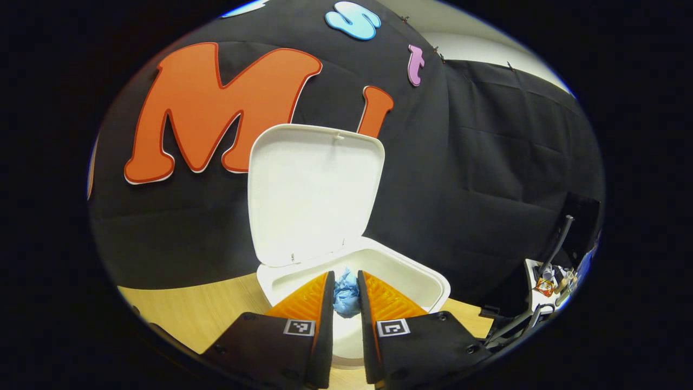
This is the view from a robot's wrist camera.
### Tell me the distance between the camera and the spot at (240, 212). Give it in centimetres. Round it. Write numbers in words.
thirty centimetres

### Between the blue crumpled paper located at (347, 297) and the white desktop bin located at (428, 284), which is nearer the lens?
the blue crumpled paper

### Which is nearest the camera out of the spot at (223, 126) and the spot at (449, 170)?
the spot at (223, 126)

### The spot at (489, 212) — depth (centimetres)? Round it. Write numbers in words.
sixty-four centimetres

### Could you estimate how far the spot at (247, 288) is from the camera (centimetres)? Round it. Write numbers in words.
thirty-five centimetres

